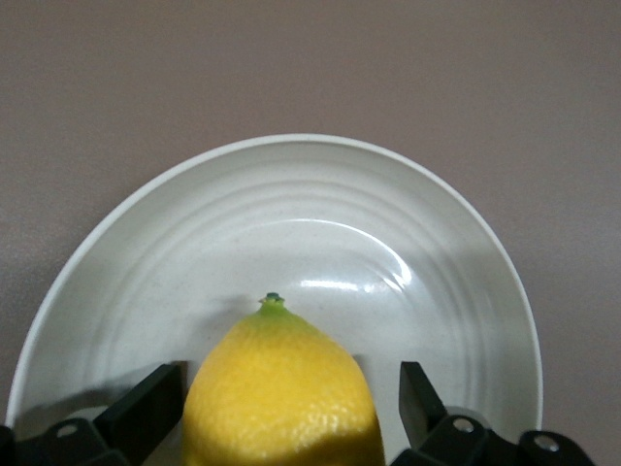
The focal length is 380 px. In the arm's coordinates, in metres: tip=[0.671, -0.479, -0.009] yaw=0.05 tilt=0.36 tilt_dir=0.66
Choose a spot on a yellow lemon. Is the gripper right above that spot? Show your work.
Yellow lemon: at (282, 389)
Going straight down, the gripper lands at: (289, 379)
Offset right in the image ≈ -0.016 m
Offset up in the image ≈ 0.014 m (as if seen from straight overhead; perspective puts the point's pixel below the landing spot)
Image right, in the arm's axes = (cos(yaw), sin(yaw)) = (cos(0.05), sin(0.05)) = (0.999, 0.050)
Image up, in the arm's axes = (-sin(yaw), cos(yaw)) = (-0.050, 0.999)
Move = offset right · image right + offset up · image up = -0.016 · (0.999, 0.050) + 0.014 · (-0.050, 0.999) = (-0.017, 0.013) m
Target = tip + move = (0.671, -0.479) + (-0.017, 0.013) = (0.654, -0.466) m
Length of the move = √((-0.017)² + 0.013²) = 0.021 m
Lined up (within 0.02 m)? 0.021 ≥ 0.02, so no
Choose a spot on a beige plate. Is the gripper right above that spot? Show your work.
Beige plate: at (320, 223)
Going straight down, the gripper lands at: (289, 379)
Offset right in the image ≈ 0.009 m
Offset up in the image ≈ 0.067 m
Image right, in the arm's axes = (cos(yaw), sin(yaw)) = (cos(0.05), sin(0.05)) = (0.999, 0.050)
Image up, in the arm's axes = (-sin(yaw), cos(yaw)) = (-0.050, 0.999)
Move = offset right · image right + offset up · image up = 0.009 · (0.999, 0.050) + 0.067 · (-0.050, 0.999) = (0.006, 0.067) m
Target = tip + move = (0.671, -0.479) + (0.006, 0.067) = (0.677, -0.412) m
Length of the move = √(0.006² + 0.067²) = 0.067 m
Lined up (within 0.02 m)? 0.067 ≥ 0.02, so no
